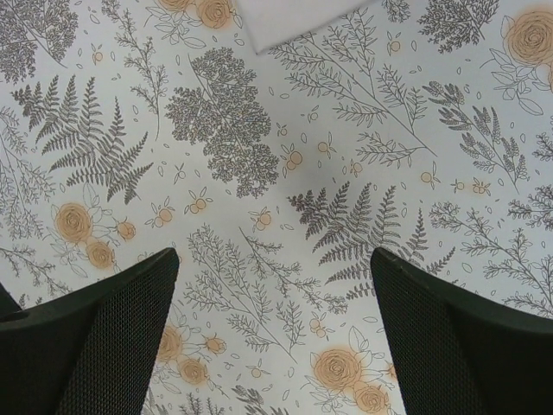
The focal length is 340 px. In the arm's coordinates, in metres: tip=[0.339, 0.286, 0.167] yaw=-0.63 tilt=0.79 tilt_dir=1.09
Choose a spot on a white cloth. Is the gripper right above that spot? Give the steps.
White cloth: at (273, 22)
Going straight down, the gripper lands at: (301, 217)
Error right in the picture ≈ -0.024 m
Error up in the picture ≈ 0.163 m
Picture right, in the arm's axes = (cos(yaw), sin(yaw)) = (cos(-0.63), sin(-0.63)) = (0.808, -0.589)
Picture up, in the arm's axes = (-sin(yaw), cos(yaw)) = (0.589, 0.808)
Move = error right * picture right + error up * picture up = -0.024 * (0.808, -0.589) + 0.163 * (0.589, 0.808) = (0.077, 0.146) m
New position = tip + move = (0.339, 0.286) + (0.077, 0.146) = (0.416, 0.432) m
Length of the move = sqrt(0.077^2 + 0.146^2) = 0.165 m
Lined up (within 0.02 m)? 0.165 >= 0.02, so no
